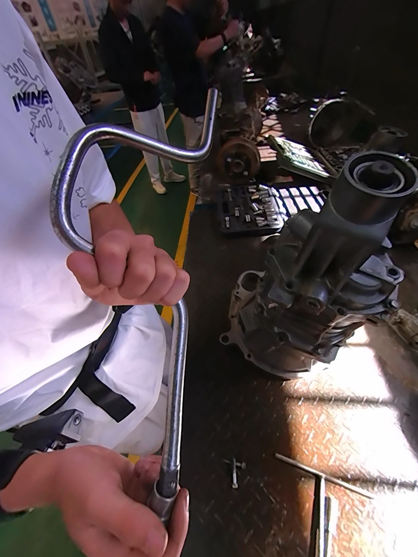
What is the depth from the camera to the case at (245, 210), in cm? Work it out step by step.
Opposite edges: (216, 214), (280, 214)
Real span across the line of sight ≈ 31.4 cm
Apparent span = 280 − 216 = 64 px
Focal length ≈ 230 px
Distance = focal length × real span ÷ apparent span = 230 × 31.4 ÷ 64 = 112.8 cm
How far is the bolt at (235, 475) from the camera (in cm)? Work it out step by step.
Opposite edges: (235, 458), (235, 489)
Real span across the line of sight ≈ 6.7 cm
Apparent span = 489 − 458 = 31 px
Distance = focal length × real span ÷ apparent span = 230 × 6.7 ÷ 31 = 49.7 cm
